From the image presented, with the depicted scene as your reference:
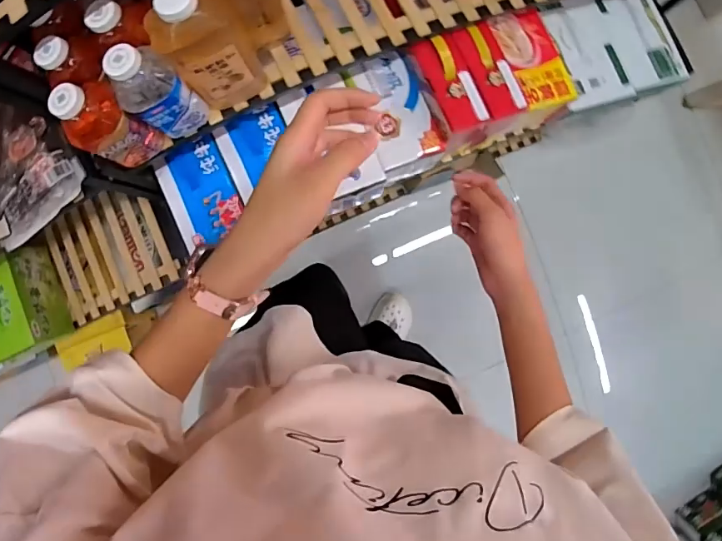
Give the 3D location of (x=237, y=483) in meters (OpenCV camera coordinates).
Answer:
(-0.063, 0.109, 0.241)

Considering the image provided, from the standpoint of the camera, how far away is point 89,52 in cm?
51.7

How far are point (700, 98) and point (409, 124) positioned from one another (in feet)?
4.405

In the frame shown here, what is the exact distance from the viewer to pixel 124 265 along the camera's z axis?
1028mm

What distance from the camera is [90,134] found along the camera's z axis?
536 millimetres

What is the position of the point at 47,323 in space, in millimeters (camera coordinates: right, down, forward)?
(-649, 95, 916)

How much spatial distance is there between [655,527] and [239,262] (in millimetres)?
347

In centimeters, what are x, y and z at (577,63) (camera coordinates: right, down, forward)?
(42.4, -40.9, 86.9)

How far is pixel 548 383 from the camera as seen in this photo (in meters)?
0.464

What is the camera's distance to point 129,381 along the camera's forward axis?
0.339 meters

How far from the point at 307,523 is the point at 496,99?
69.6 centimetres

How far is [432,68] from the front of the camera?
2.444 ft

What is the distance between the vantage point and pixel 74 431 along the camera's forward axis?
0.962ft

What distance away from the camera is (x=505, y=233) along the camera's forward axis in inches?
19.11

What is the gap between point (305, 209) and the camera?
0.308 m

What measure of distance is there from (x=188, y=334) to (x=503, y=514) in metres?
0.244
